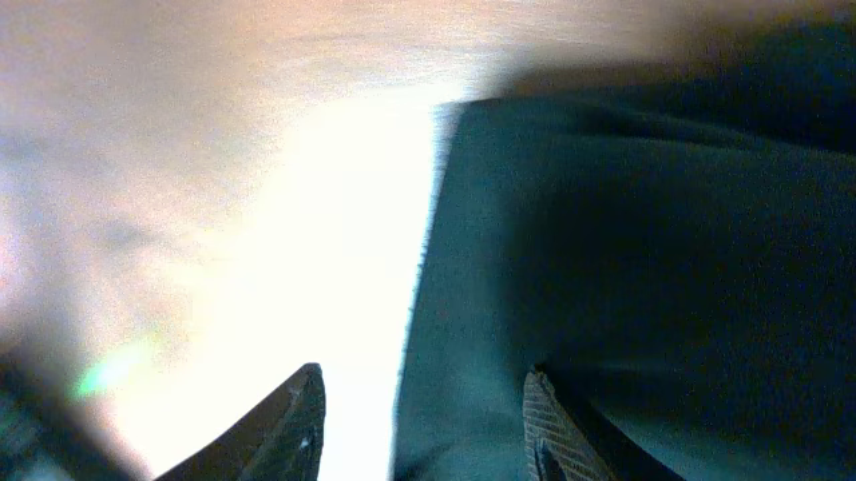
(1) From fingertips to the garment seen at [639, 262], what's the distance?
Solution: 0.075 meters
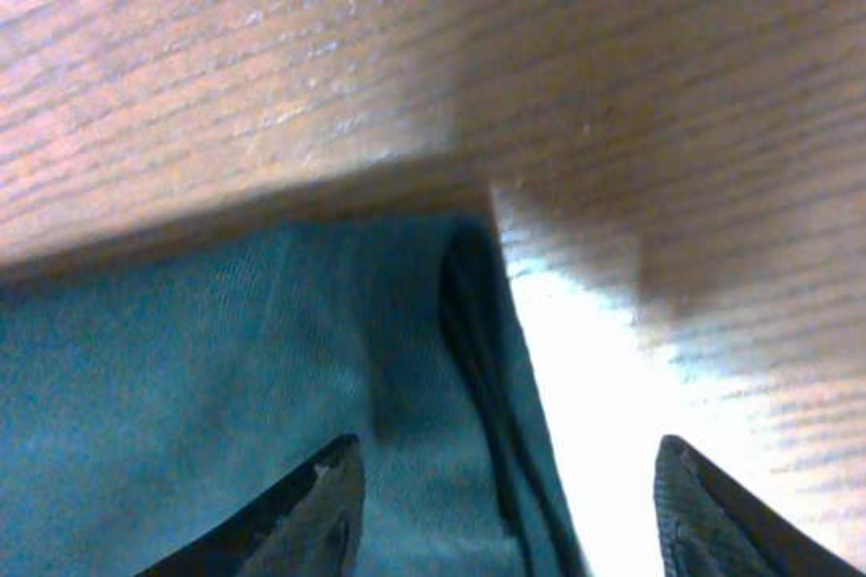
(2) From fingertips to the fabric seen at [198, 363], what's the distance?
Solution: 0.080 meters
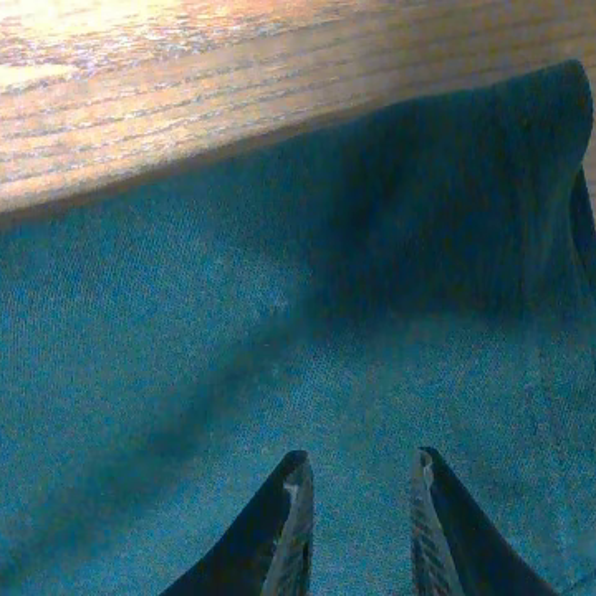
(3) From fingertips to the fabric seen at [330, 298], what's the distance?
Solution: 0.069 meters
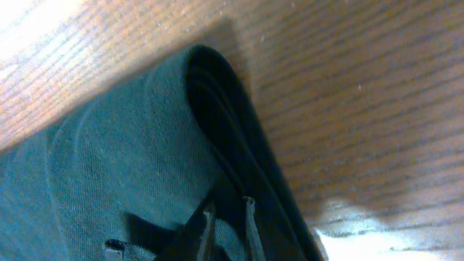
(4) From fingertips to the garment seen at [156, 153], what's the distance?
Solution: 0.038 meters
